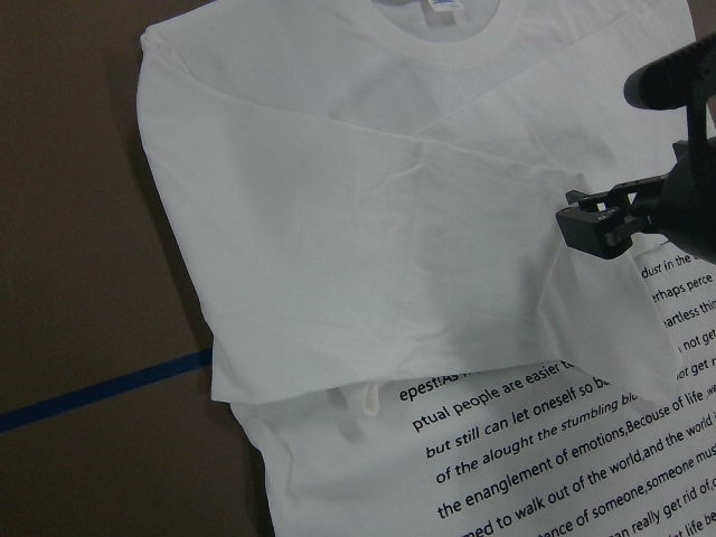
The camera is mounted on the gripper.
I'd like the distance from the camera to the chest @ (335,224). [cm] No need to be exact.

38

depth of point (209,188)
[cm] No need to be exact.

36

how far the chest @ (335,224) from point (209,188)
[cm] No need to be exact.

9

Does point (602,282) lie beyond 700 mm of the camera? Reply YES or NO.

NO

